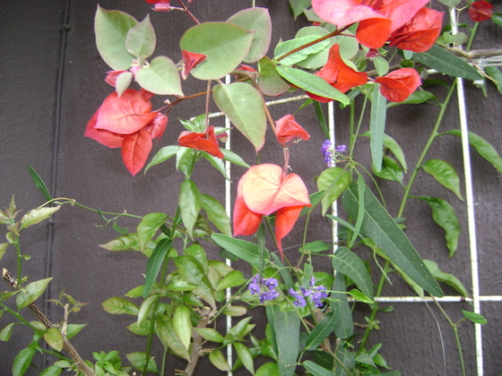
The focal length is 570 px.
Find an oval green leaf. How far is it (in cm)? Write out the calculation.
Position in the image: (217, 47)
Edge pixels: (181, 48), (251, 42)
Size in the image = sqrt((251 - 181)**2 + (48 - 42)**2) = 70 px
Real size ~ 6.1 cm
Depth = focal length * real size / size in the image = 570 * 6.1 / 70 = 49.7 cm
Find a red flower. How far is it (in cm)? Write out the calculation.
Position in the image: (269, 200)
Edge pixels: (234, 226), (300, 177)
Size in the image = sqrt((300 - 234)**2 + (226 - 177)**2) = 82 px
Real size ~ 7.2 cm
Depth = focal length * real size / size in the image = 570 * 7.2 / 82 = 50.0 cm
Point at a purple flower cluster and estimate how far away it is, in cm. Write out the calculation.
Position in the image: (309, 294)
Edge pixels: (292, 296), (326, 293)
Size in the image = sqrt((326 - 292)**2 + (296 - 293)**2) = 34 px
Real size ~ 4.5 cm
Depth = focal length * real size / size in the image = 570 * 4.5 / 34 = 75.4 cm
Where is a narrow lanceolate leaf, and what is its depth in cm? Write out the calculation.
Position in the image: (389, 237)
Edge pixels: (348, 189), (439, 295)
Size in the image = sqrt((439 - 348)**2 + (295 - 189)**2) = 140 px
Real size ~ 16.8 cm
Depth = focal length * real size / size in the image = 570 * 16.8 / 140 = 68.4 cm
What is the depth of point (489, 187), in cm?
86.2
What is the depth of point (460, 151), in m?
0.885
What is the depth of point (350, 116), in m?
0.920
